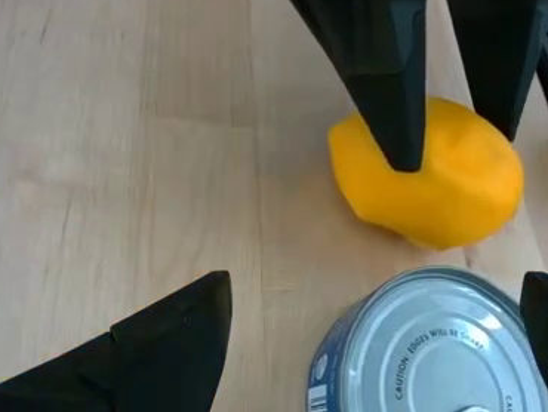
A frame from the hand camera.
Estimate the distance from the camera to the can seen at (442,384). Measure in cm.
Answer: 15.9 cm or so.
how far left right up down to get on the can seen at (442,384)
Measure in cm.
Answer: About 2.8 cm to the right and 5.4 cm down.
